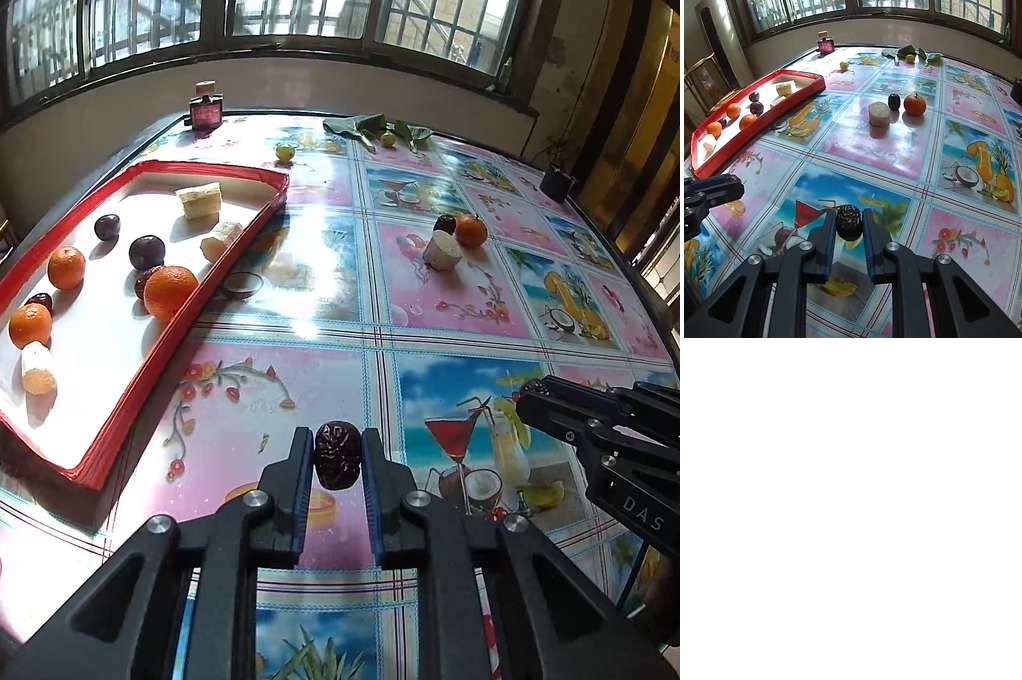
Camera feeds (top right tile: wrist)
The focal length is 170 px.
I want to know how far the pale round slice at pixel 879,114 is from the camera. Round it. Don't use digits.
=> twenty centimetres
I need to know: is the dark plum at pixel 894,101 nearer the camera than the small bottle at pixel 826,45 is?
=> yes
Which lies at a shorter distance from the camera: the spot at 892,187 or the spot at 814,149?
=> the spot at 892,187
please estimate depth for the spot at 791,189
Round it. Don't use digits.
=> eighteen centimetres
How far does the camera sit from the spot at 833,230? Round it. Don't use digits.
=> nine centimetres
